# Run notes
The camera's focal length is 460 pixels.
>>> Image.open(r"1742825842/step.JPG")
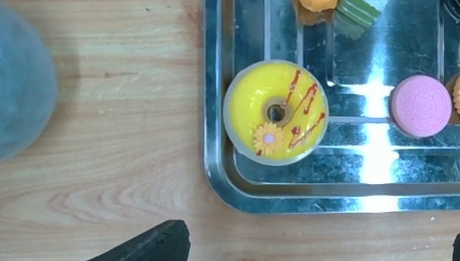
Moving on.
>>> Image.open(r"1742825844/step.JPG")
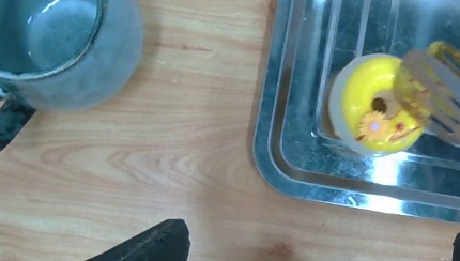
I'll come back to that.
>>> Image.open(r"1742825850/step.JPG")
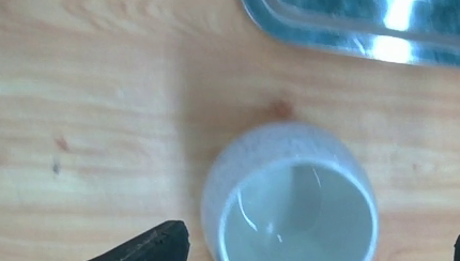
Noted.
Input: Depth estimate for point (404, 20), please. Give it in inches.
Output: 11.3 in
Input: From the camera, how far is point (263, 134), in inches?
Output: 9.6 in
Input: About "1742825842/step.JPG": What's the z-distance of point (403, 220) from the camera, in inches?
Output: 12.7 in
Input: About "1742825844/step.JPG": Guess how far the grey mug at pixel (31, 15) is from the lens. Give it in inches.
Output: 13.2 in
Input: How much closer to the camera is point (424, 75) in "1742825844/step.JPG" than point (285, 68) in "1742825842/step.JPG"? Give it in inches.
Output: 2.1 in
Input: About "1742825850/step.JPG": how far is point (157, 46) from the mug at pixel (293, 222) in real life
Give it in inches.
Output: 5.3 in
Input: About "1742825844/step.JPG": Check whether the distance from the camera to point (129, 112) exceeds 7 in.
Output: yes
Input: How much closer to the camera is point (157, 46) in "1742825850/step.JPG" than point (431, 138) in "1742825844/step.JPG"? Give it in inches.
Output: 1.7 in
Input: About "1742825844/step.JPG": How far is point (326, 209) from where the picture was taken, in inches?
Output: 13.1 in
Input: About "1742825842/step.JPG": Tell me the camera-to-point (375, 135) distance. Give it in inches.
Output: 12.9 in
